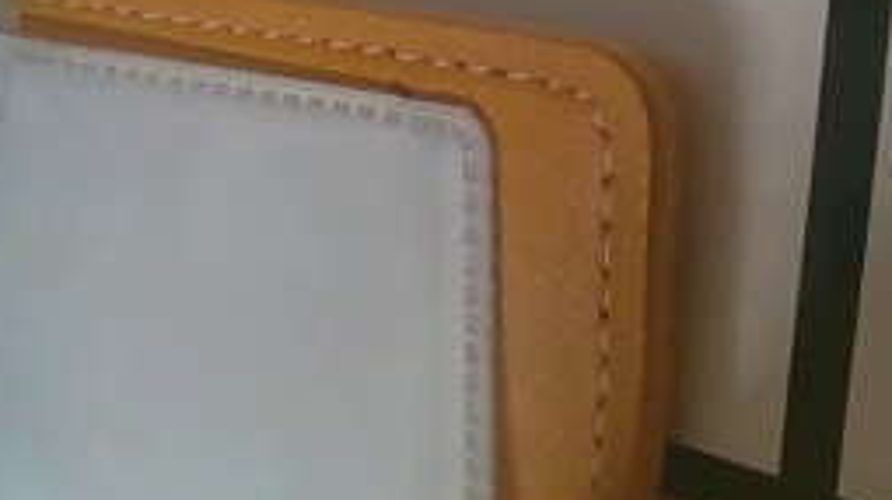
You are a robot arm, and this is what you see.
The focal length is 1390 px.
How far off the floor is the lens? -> 3 in
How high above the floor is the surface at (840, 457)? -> 0 in
